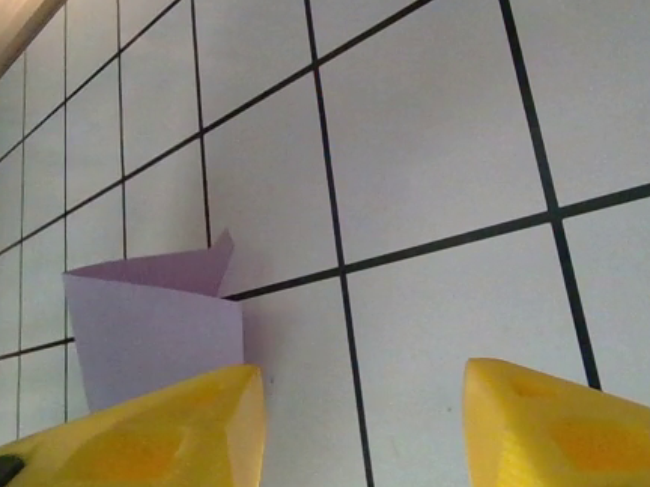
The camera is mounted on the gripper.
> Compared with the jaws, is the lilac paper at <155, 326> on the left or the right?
Looks like left.
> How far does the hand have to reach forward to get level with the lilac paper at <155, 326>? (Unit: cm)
15.8 cm more.
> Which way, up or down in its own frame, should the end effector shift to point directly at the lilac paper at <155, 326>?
Move the gripper down.
